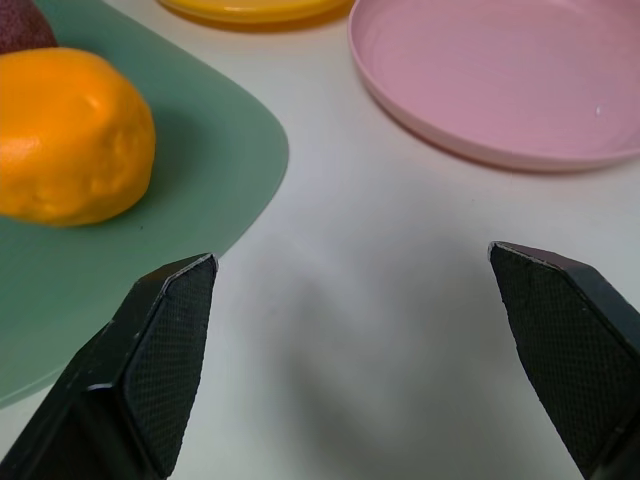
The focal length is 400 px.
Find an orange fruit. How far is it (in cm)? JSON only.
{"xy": [69, 136], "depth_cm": 13.3}
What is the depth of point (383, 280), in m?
0.167
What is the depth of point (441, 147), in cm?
21.0
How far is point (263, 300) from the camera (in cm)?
16.1
